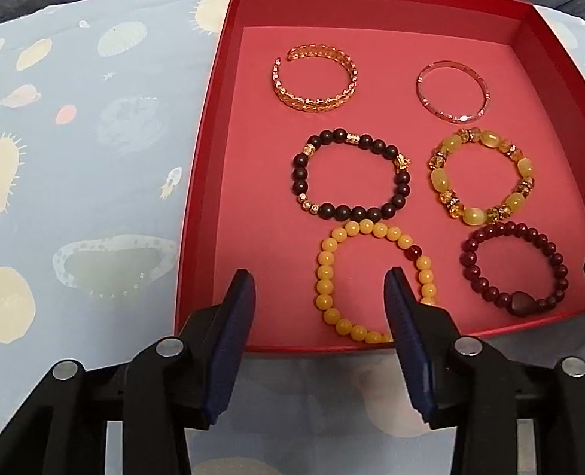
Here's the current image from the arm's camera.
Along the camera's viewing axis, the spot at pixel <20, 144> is 210 mm out.
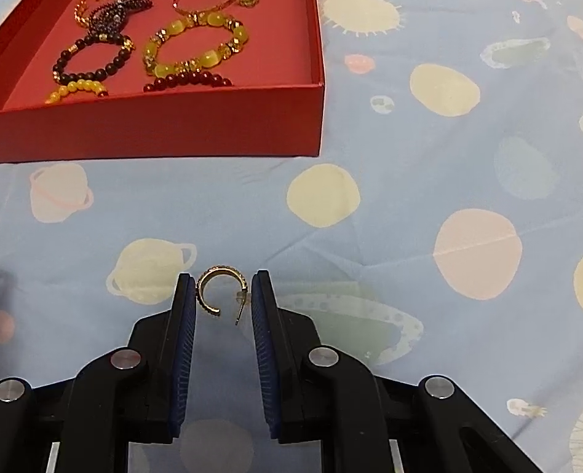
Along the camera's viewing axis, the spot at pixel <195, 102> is 154 mm out.
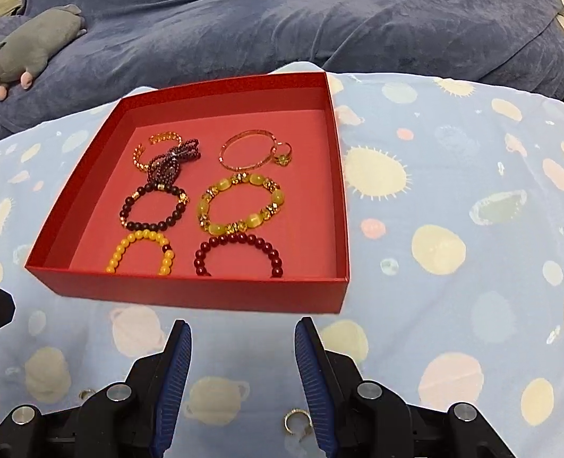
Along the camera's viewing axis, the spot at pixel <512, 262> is 222 mm out.
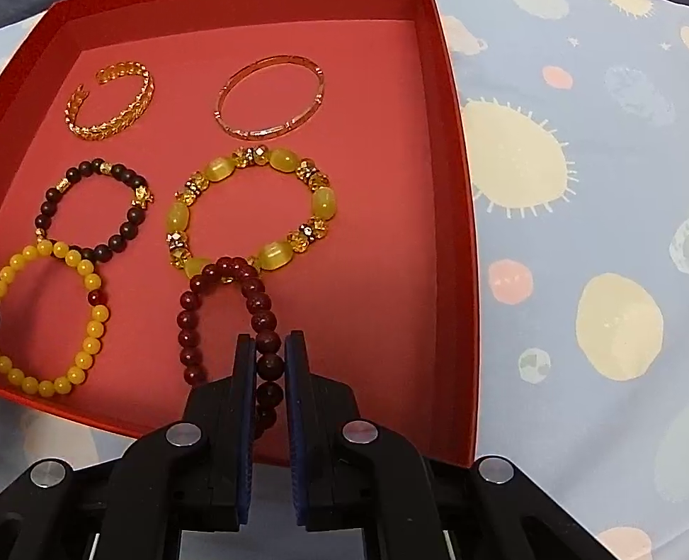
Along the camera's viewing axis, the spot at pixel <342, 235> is 178 mm out.
